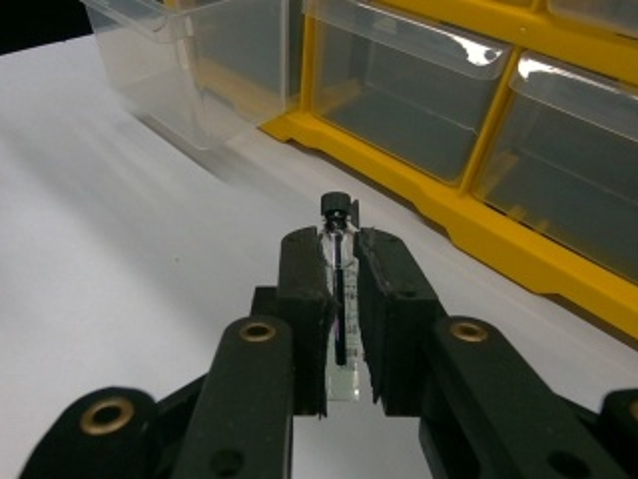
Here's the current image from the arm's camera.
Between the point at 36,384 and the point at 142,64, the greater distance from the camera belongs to the point at 142,64.
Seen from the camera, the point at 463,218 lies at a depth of 23.5 cm.
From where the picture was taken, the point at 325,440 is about 16.9 cm away.
